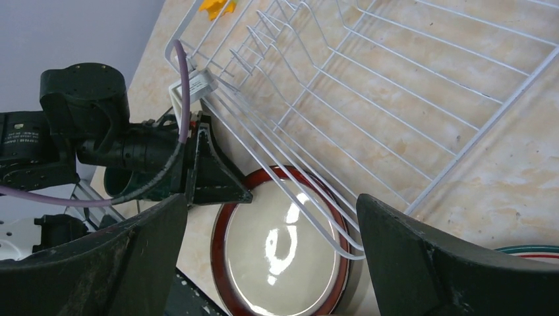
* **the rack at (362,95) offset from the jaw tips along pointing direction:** 207 mm.
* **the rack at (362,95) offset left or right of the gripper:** 107 mm right.
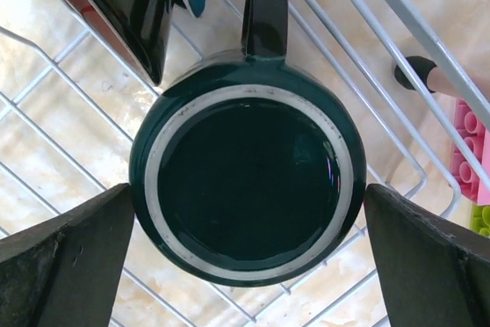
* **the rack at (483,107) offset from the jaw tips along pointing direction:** 8 mm.
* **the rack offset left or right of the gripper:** 78 mm right.
